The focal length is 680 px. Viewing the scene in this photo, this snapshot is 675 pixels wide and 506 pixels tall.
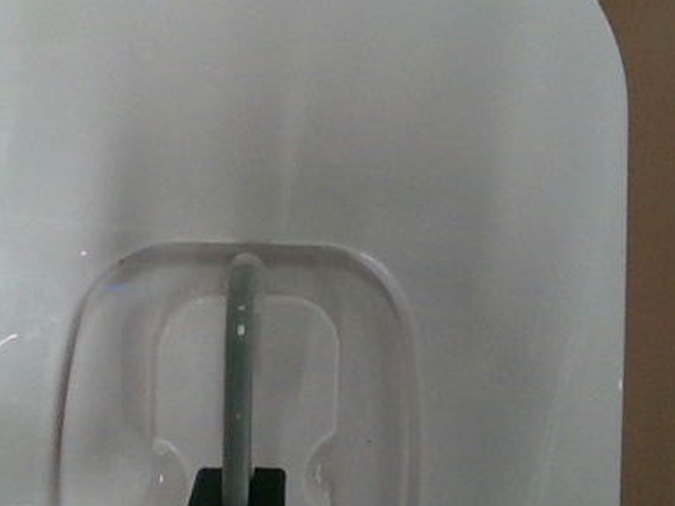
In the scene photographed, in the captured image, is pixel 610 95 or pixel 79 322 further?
pixel 610 95

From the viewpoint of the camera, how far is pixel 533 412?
203 mm

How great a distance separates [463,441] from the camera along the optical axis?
0.202 meters

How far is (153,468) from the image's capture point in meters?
0.179

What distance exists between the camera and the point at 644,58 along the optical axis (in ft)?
1.526

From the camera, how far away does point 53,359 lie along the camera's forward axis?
17.5cm

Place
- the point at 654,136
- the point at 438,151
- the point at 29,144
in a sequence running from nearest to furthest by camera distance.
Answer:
the point at 29,144
the point at 438,151
the point at 654,136

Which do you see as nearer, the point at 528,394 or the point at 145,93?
the point at 145,93

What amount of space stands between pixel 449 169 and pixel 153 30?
9.1cm

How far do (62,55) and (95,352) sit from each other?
3.11 inches

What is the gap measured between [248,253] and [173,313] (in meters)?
0.027

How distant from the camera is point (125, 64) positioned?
17.8cm

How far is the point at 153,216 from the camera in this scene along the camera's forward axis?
0.184 meters

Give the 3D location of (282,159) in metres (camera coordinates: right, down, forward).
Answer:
(-0.016, -0.026, 0.191)

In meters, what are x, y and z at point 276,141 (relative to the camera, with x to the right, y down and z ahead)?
(-0.017, -0.031, 0.190)

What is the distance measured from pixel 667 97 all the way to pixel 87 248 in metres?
0.422

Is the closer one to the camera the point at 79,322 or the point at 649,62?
the point at 79,322

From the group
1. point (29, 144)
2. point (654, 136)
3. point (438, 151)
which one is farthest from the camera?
point (654, 136)

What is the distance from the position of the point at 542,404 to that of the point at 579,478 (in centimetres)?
2.4

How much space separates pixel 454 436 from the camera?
0.201 meters

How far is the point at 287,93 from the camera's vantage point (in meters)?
0.189

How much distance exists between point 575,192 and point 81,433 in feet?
0.507

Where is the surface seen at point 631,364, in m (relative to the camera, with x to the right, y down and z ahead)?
(0.189, 0.072, 0.454)
